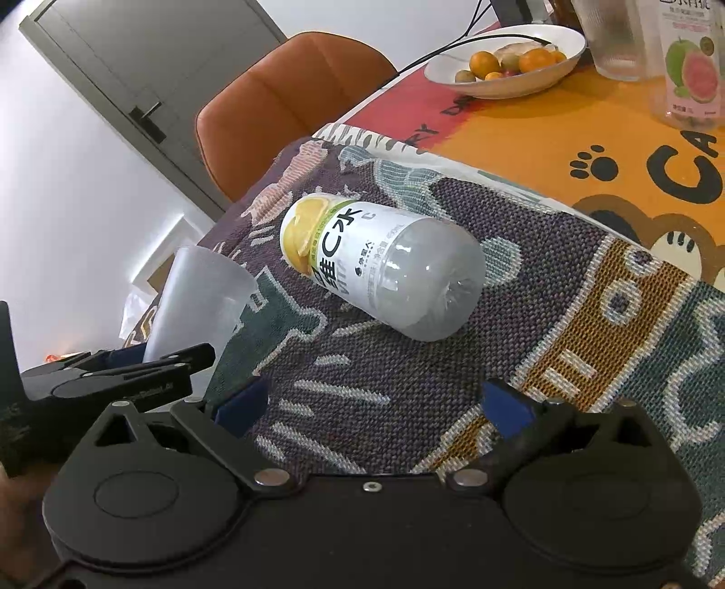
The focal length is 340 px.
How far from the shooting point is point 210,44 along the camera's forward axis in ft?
3.543

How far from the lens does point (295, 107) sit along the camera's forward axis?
658 mm

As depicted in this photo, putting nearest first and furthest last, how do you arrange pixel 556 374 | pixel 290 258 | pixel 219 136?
1. pixel 556 374
2. pixel 290 258
3. pixel 219 136

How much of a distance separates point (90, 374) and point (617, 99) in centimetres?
47.7

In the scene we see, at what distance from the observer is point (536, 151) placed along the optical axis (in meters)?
0.234

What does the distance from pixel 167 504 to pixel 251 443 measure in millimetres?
185

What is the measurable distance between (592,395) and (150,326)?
1.728ft

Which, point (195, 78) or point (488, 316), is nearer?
point (488, 316)

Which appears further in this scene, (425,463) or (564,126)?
(564,126)

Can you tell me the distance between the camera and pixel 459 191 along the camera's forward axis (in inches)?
8.48

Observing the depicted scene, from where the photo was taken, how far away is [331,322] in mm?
232

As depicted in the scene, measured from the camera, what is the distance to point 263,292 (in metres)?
0.301

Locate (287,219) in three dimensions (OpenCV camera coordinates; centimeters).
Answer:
(-5.6, -5.4, 21.7)

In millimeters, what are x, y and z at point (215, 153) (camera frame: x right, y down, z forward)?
(-317, -297, 587)

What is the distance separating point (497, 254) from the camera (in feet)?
0.610

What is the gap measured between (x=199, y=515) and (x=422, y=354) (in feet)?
0.490

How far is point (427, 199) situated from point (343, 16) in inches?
44.63

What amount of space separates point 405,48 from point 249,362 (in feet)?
3.475

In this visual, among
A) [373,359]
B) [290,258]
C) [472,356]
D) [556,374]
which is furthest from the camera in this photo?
[290,258]

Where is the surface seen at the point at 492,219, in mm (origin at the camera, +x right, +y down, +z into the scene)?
(73, -49, 193)

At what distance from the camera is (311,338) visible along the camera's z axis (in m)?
0.233

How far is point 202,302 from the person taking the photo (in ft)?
0.793

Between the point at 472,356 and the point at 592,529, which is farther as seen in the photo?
the point at 472,356
